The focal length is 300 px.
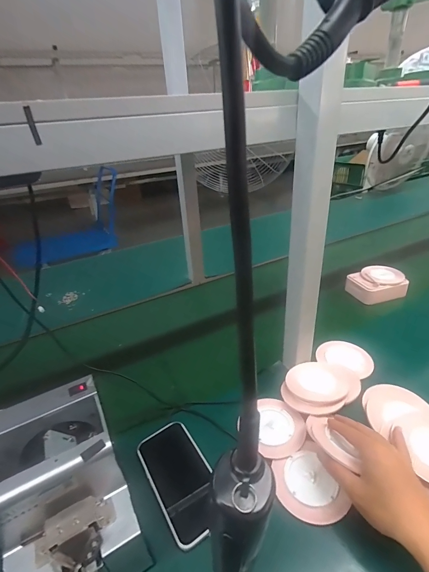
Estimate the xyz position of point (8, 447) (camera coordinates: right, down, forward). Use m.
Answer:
(-0.234, 0.183, 0.339)

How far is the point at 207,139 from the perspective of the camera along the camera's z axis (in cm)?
118.5

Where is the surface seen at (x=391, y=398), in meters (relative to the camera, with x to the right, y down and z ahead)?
(0.278, 0.177, 0.471)

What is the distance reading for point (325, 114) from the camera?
1.193ft

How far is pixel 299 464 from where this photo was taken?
1.351 ft

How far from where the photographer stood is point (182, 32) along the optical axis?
62.9cm

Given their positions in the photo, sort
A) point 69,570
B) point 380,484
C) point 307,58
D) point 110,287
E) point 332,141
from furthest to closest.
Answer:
point 110,287, point 332,141, point 380,484, point 69,570, point 307,58

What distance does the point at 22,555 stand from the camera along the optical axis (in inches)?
11.37

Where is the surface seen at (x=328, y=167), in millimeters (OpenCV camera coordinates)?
(152, -157, 399)

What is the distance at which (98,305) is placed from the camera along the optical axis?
1122 millimetres

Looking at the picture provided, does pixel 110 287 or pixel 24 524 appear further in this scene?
pixel 110 287

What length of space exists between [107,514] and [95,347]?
45.9cm

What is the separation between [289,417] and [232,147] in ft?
1.51

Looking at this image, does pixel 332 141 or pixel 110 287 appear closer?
pixel 332 141

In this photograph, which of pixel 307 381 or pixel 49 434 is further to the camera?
pixel 307 381

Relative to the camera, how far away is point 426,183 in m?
1.61

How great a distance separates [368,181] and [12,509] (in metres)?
1.75

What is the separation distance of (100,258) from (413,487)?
102.0 centimetres

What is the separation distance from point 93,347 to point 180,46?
699mm

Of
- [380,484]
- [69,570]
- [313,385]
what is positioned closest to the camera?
[69,570]

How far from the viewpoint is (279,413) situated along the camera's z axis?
47.4 centimetres

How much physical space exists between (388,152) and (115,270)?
1412 mm

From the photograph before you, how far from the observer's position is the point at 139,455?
426 millimetres
